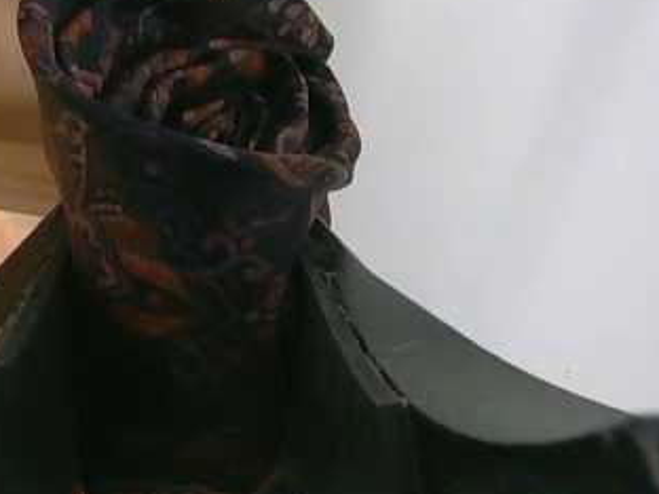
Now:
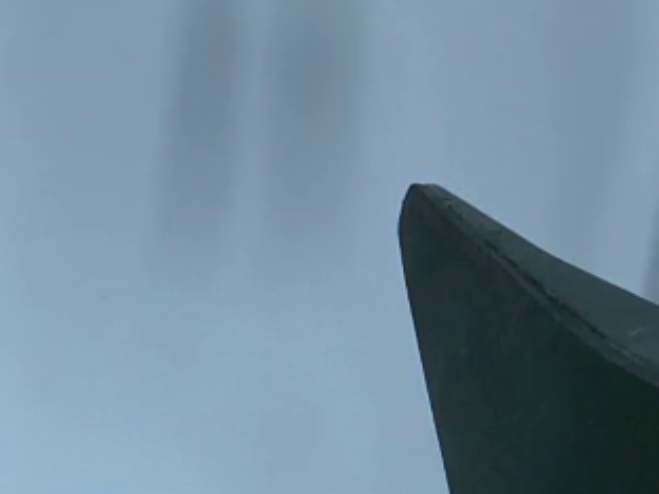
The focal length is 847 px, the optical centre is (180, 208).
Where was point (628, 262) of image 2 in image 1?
out of view
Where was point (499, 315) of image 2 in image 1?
on the gripper
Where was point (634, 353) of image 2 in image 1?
on the gripper
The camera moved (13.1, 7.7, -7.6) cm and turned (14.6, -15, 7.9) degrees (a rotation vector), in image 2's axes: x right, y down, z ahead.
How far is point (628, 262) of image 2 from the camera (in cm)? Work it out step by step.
Same point in image 1: out of view, so can't triangulate
Depth ≈ 27.7 cm
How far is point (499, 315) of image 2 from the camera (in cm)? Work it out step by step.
Same point in image 1: it moves with the camera, so can't triangulate
Depth ≈ 11.0 cm
